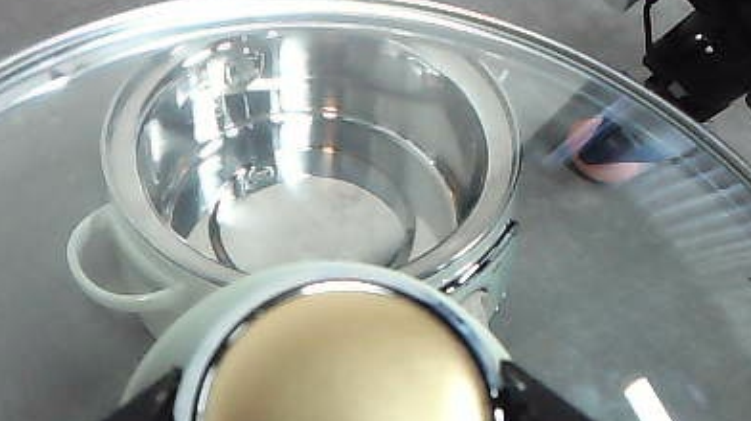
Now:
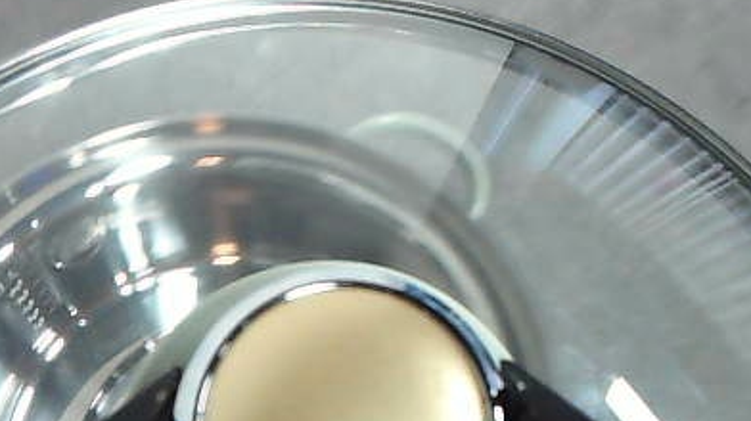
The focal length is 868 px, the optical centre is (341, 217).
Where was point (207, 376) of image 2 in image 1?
moved
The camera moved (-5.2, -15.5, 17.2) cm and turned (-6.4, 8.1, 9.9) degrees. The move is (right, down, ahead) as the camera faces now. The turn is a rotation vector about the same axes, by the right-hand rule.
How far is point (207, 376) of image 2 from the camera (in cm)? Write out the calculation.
In image 1: it moved, so can't triangulate
Depth ≈ 10.8 cm
